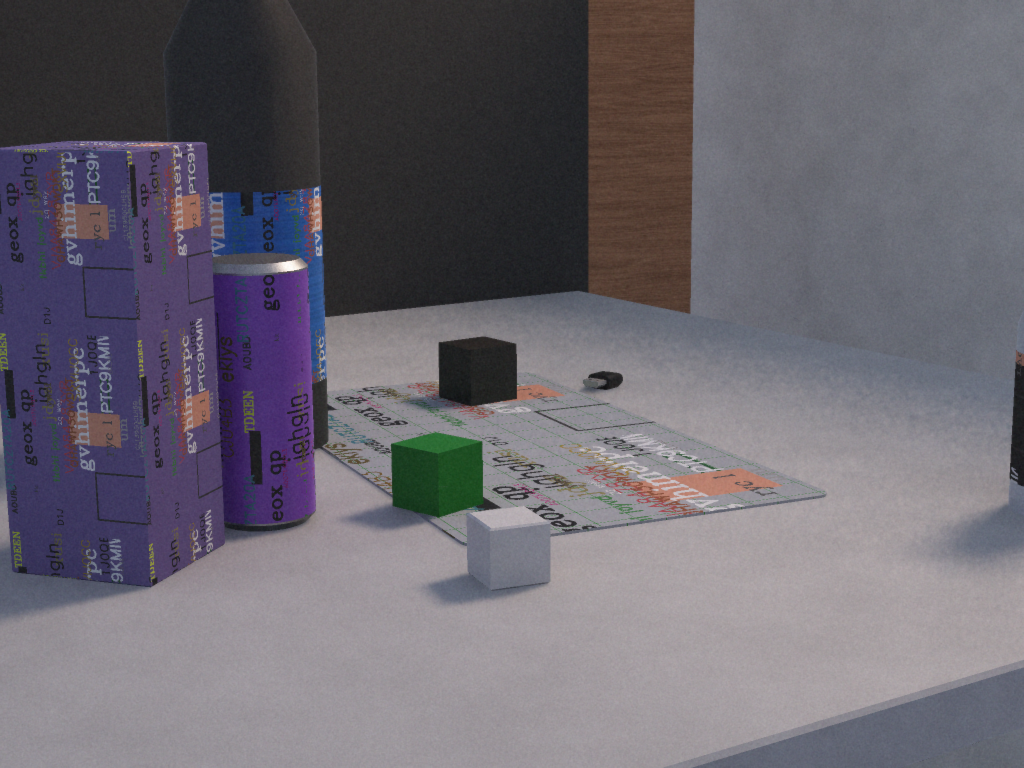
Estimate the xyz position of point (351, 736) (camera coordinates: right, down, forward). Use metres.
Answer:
(-0.056, 0.123, 0.579)

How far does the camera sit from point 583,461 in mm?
952

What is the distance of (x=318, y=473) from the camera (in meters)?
0.94

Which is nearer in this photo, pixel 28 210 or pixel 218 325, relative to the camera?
pixel 28 210

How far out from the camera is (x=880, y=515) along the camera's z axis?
33.20 inches

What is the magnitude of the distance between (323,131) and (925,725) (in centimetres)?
95.6

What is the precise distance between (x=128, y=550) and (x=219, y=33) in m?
0.33

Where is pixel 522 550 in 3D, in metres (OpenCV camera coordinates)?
(0.005, 0.074, 0.733)

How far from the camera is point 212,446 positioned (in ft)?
2.58

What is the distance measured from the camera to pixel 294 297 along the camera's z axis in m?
0.81

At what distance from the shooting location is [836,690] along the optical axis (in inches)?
24.25

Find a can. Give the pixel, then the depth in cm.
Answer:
(264, 390), 80.7 cm

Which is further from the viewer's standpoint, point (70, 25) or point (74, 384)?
point (70, 25)

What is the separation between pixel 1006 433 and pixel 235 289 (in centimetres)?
49.5

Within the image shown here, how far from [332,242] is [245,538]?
68.8cm

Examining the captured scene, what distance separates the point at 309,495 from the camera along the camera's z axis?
835 mm

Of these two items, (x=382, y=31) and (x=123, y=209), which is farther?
(x=382, y=31)

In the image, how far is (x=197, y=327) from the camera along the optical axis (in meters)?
0.77
